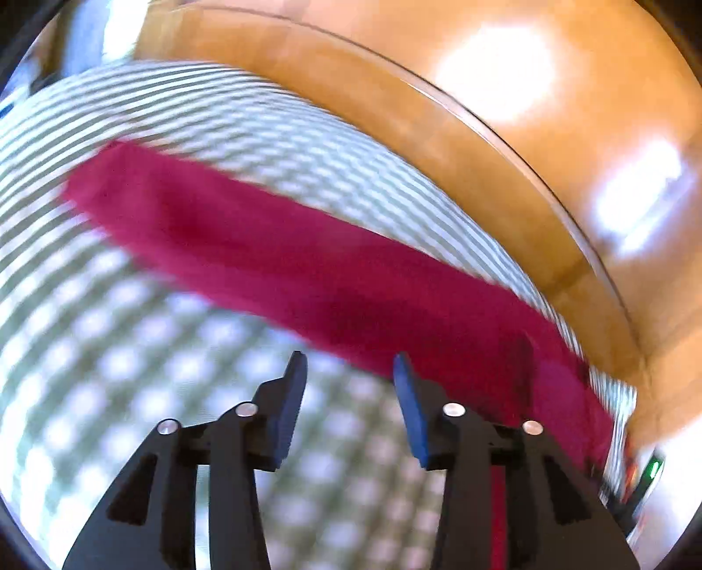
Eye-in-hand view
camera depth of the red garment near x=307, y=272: 0.187 meters
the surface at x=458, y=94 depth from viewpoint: 0.326 meters
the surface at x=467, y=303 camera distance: 0.250 meters
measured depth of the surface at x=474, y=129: 0.355 meters
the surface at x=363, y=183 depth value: 0.283 meters
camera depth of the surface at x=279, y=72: 0.389 meters
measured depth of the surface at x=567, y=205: 0.348 meters
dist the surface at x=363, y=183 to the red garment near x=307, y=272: 0.150 meters
